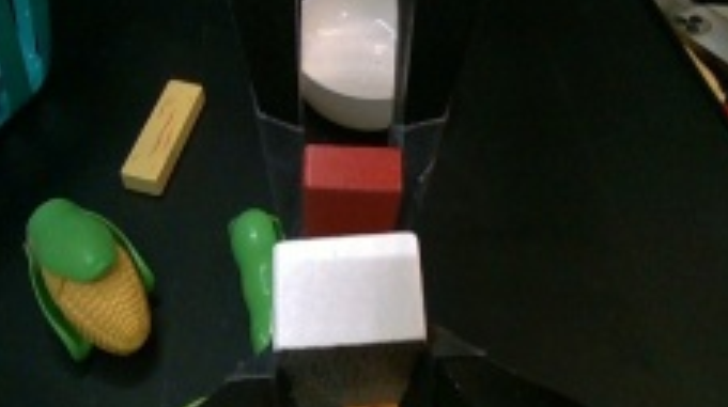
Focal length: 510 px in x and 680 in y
The true width of the wooden block at pixel (149, 165) is 25 millimetres.
The scene depth at the green pod at pixel (251, 238) is 265 millimetres.
The green pod at pixel (251, 238) and the wooden block at pixel (149, 165) are 93 millimetres apart.
The range from the camera to the wooden block at pixel (149, 165) is 311 millimetres.
